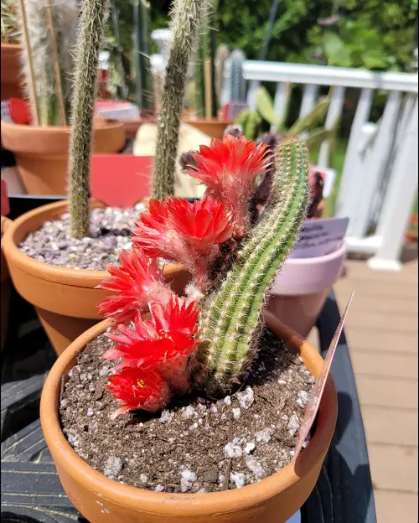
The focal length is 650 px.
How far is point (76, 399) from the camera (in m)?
0.336
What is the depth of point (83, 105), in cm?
38.5
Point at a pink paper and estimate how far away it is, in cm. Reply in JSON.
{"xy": [319, 386], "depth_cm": 27.5}
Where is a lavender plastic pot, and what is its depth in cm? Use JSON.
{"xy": [304, 289], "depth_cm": 44.9}
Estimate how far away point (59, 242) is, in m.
0.449
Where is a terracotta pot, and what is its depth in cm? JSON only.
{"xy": [186, 507], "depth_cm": 27.4}
